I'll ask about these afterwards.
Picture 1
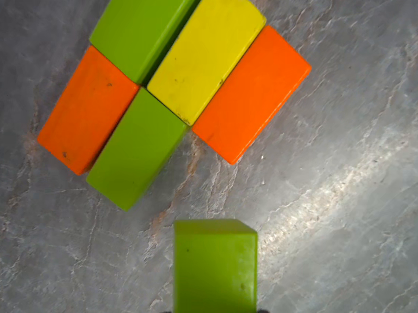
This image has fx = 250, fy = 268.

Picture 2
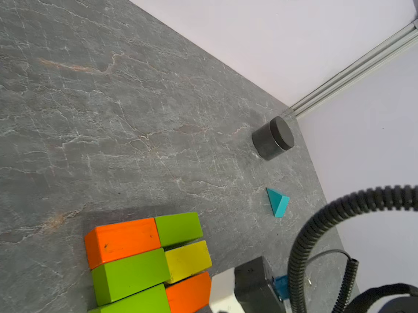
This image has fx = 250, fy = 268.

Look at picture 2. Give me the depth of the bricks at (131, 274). Approx. 0.215 metres.
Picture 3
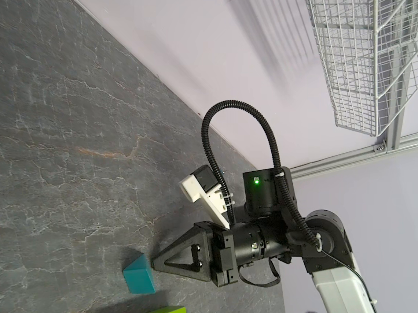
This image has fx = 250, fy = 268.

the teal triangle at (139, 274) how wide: Approx. 0.033 metres.
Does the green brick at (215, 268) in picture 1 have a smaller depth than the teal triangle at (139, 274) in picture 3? Yes.
